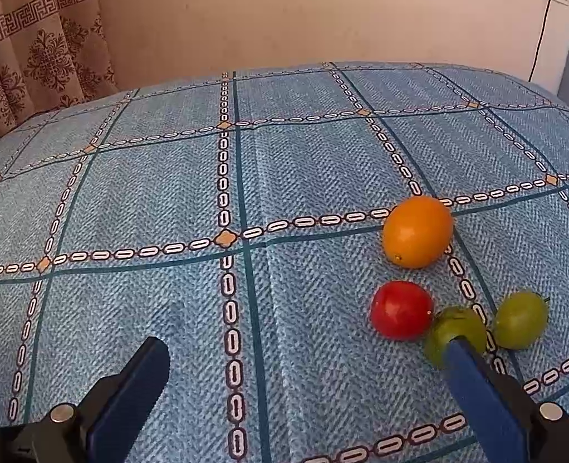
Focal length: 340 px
Along the viewing direction, how far away is the surface at 106,427?
(A) 35 millimeters
(B) 65 millimeters
(B)
Which is more close to camera, the surface at 541,412 or the surface at 521,137?
(A) the surface at 541,412
(B) the surface at 521,137
(A)
Which object lies further away from the lens, the surface at 266,297 or the surface at 376,307?
(A) the surface at 266,297
(B) the surface at 376,307
(A)
Which is further into the scene, the surface at 385,347 or the surface at 491,91?
(A) the surface at 385,347
(B) the surface at 491,91
(B)
